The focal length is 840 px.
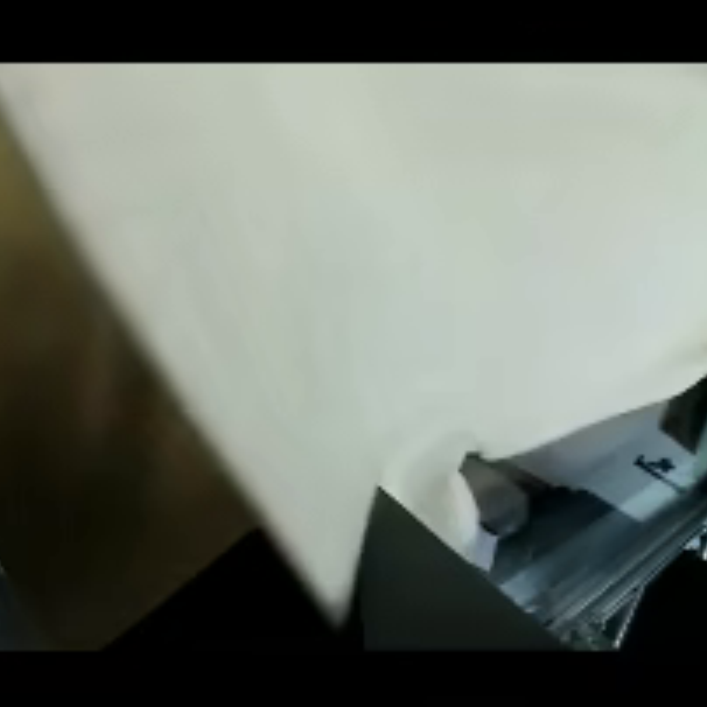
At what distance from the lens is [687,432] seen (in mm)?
682

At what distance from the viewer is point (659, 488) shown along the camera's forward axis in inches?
26.49

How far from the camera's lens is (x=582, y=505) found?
1.858 feet

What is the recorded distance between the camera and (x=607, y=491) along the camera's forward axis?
0.59 m

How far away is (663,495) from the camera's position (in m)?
0.69

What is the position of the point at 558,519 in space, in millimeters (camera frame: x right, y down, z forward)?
(132, 108, 544)

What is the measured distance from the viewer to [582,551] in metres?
0.59

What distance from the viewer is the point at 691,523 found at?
79.5 centimetres

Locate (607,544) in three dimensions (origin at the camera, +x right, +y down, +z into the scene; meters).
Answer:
(0.191, 0.144, 0.633)

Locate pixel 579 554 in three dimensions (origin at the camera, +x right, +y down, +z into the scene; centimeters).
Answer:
(15.9, 14.2, 59.3)

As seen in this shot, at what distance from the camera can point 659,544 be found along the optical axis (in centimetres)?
74.0

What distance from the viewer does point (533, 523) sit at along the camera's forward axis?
0.52m
